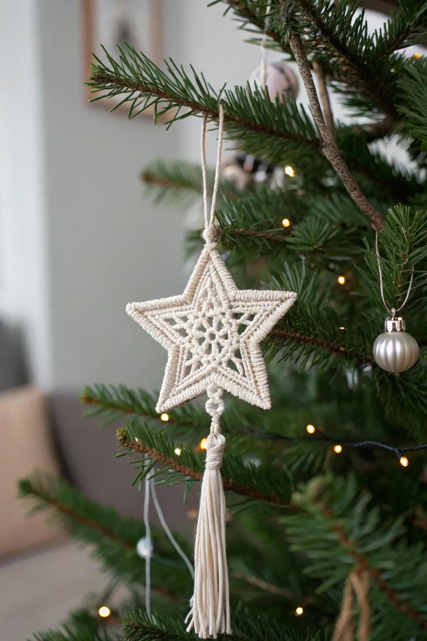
A straight line from the macrame knot at <214, 451> to the green pine branch at <201, 99> would be 0.216 m long.
Of the green pine branch at <201, 99> and the point at <350, 517>, the lower depth value goes to the point at <350, 517>.
The hanging loop of cord at <214, 195> lies at roughly 0.490 m from the camera.
The brown tree branch at <330, 140> appears at a camera distance of 0.477 m.
